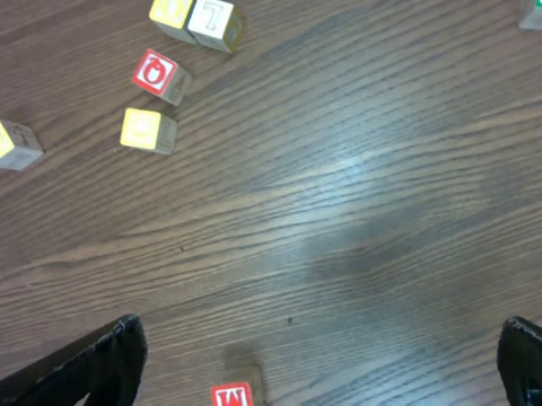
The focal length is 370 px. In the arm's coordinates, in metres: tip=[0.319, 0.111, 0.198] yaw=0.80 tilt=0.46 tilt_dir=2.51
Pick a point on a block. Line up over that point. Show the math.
Block: pixel (5, 142)
Where the gripper would land: (338, 250)
Gap right in the picture: about -0.275 m
Gap up in the picture: about 0.088 m
Picture right, in the arm's axes = (cos(yaw), sin(yaw)) = (cos(0.80), sin(0.80)) = (0.697, 0.717)
Picture up, in the arm's axes = (-sin(yaw), cos(yaw)) = (-0.717, 0.697)
Move = gap right * picture right + gap up * picture up = -0.275 * (0.697, 0.717) + 0.088 * (-0.717, 0.697) = (-0.255, -0.136) m
New position = tip + move = (0.319, 0.111) + (-0.255, -0.136) = (0.064, -0.025) m
Distance to move = sqrt((-0.255)^2 + (-0.136)^2) = 0.289 m
Already lined up (within 0.02 m)? 0.289 >= 0.02, so no
